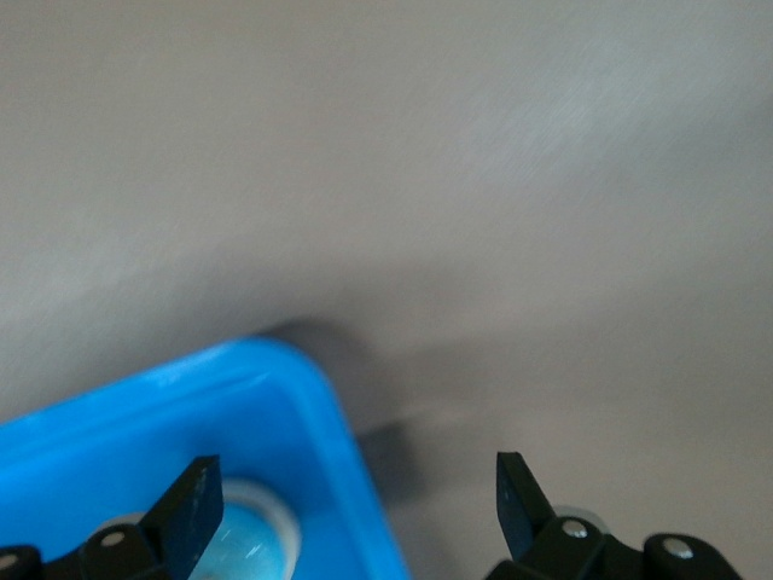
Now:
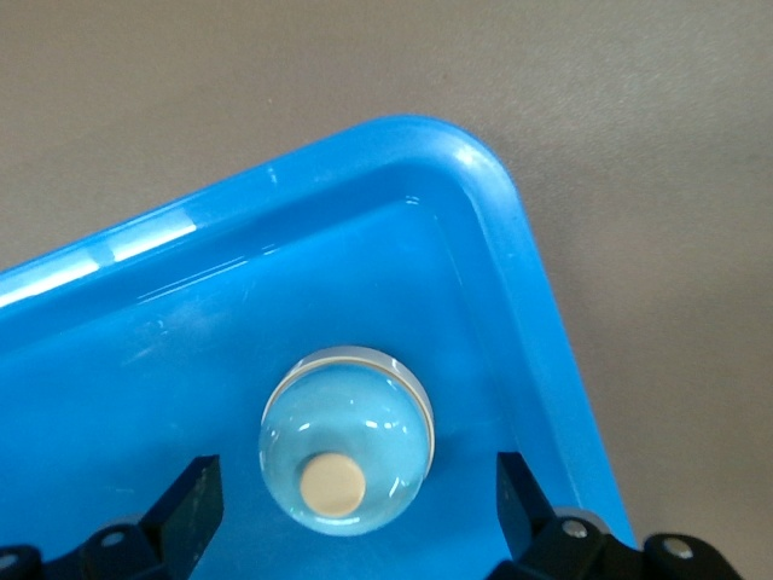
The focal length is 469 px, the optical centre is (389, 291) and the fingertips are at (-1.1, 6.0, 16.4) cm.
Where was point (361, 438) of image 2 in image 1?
[220, 570]
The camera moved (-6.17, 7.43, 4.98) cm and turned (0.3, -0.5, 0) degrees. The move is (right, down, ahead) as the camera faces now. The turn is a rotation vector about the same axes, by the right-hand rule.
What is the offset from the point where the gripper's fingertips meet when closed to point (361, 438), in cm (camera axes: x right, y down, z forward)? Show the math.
Match in image 1: (220, 570)
Lens distortion: small
Corrected for the turn = (220, 570) rotated by (-0.3, 0.5, 0) degrees = (224, 572)
Shift in x = 224 - 361 = -137 px
Pixels from centre = 224 - 389 = -165 px
Depth = (focal length * move right - pixels from centre * move ahead) / shift = (469 * (-6.17) - (-165) * 4.98) / (-137) = (-2893.73 - (-821.7)) / (-137) = -2072.03 / (-137) = 15.1 cm
Right of the camera = (x - centre x) * depth / focal length = (361 - 389) * 15.1 / 469 = -0.9 cm
Down from the camera = (y - centre y) * depth / focal length = (438 - 291) * 15.1 / 469 = 4.7 cm
From the fingertips = (right, down, depth) - fingertips = (-0.9, 4.7, 15.1) - (-1.1, 6.0, 16.4) = (0.2, -1.3, -1.3) cm
Is that point where the fingertips would close? maybe
